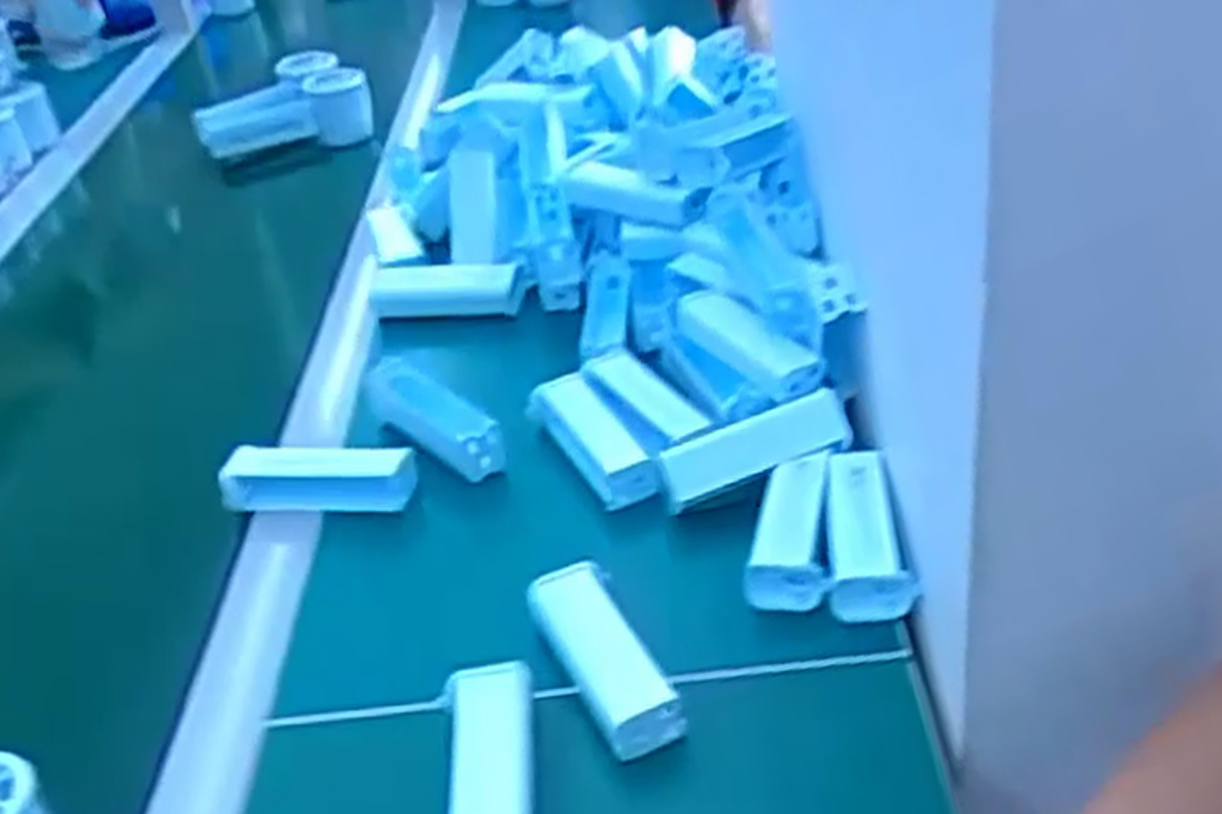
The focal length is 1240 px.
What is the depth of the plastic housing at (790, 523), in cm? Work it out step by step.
Opposite edges: (785, 462), (785, 613)
True span: about 7.7 cm
Span in pixels = 613 - 462 = 151 px
Distance from the camera = focal length * true span / span in pixels = 1240 * 7.7 / 151 = 63.2 cm
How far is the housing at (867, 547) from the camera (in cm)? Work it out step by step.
Opposite edges: (869, 450), (874, 622)
True span: about 8.7 cm
Span in pixels = sqrt((874 - 869)^2 + (622 - 450)^2) = 172 px
Distance from the camera = focal length * true span / span in pixels = 1240 * 8.7 / 172 = 62.7 cm
